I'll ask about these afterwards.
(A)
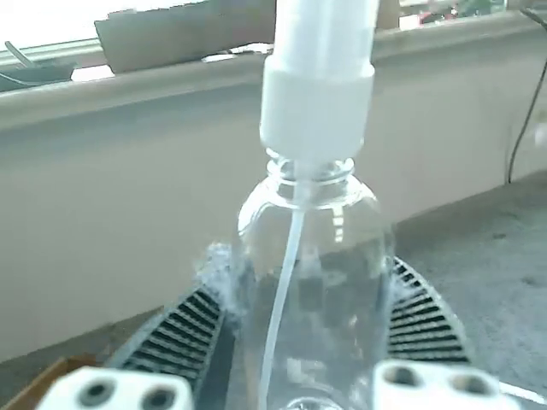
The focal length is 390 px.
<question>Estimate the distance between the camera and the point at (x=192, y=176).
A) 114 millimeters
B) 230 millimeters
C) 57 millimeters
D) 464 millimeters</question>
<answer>D</answer>
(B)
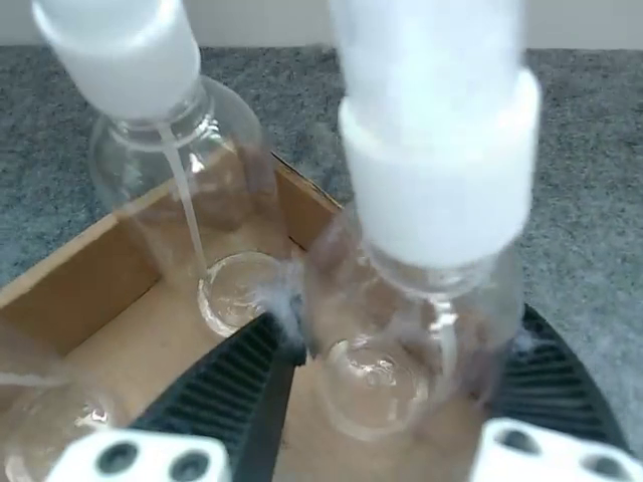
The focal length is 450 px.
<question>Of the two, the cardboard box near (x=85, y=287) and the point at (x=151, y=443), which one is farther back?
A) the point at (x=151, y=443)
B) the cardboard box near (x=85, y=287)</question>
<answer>B</answer>
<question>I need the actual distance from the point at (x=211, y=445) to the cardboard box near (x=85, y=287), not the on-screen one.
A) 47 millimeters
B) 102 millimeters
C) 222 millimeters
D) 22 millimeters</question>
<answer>B</answer>
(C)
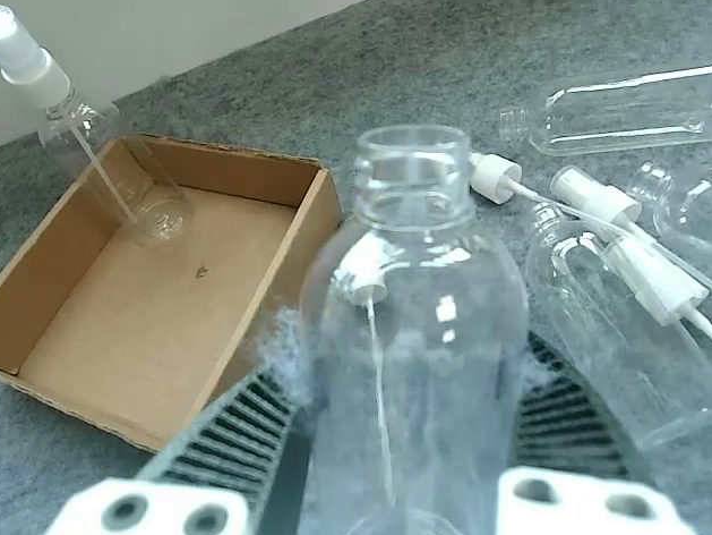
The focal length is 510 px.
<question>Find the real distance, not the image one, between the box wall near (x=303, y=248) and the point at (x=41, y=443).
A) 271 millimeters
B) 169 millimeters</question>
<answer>B</answer>
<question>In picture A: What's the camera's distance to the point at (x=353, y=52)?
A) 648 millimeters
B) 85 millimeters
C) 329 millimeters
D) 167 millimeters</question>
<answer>B</answer>
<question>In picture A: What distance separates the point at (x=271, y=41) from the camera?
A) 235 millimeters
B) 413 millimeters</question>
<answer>B</answer>
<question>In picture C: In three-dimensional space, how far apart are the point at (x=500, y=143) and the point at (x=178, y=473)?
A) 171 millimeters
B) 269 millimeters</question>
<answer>B</answer>
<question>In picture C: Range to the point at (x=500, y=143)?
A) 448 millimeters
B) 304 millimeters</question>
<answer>B</answer>
